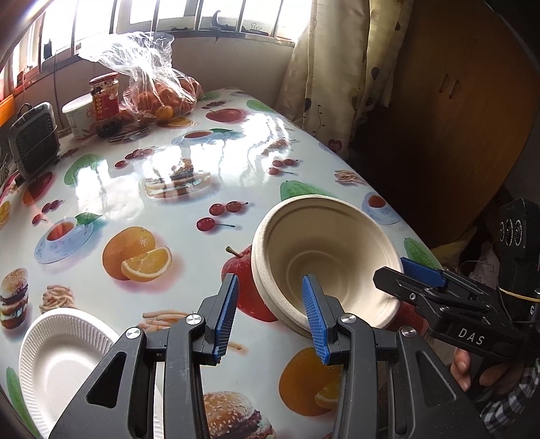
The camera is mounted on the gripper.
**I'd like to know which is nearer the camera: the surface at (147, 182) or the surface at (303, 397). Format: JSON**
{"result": "surface at (303, 397)"}

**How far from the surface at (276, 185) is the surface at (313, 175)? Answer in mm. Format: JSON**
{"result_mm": 72}

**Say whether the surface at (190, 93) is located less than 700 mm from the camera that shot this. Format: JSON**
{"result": true}

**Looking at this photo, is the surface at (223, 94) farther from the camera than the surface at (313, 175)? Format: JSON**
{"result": true}

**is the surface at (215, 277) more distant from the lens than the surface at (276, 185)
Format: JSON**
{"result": false}

